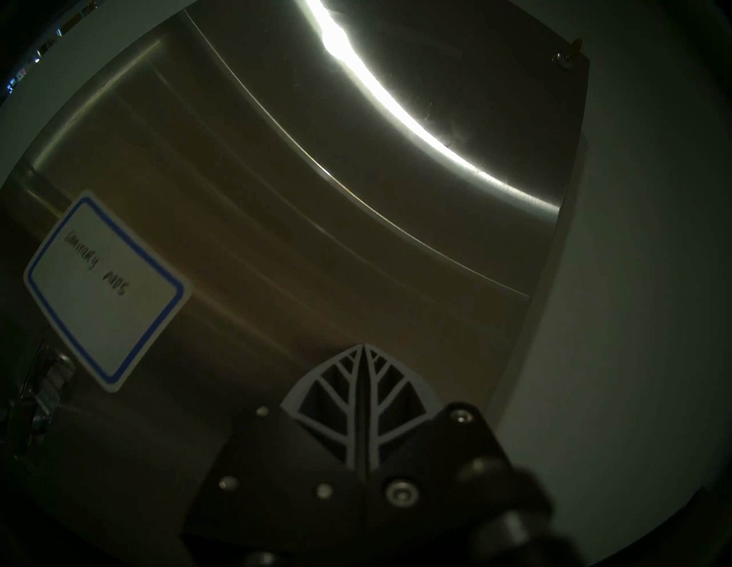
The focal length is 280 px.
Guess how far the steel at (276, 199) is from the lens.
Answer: About 15.3 centimeters.
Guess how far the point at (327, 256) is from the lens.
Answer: About 15.5 centimeters.
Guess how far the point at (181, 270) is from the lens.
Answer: About 13.4 centimeters.
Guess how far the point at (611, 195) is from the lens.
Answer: About 25.9 centimeters.
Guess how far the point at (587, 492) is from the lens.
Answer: About 17.6 centimeters.
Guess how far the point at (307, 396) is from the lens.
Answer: About 8.8 centimeters.
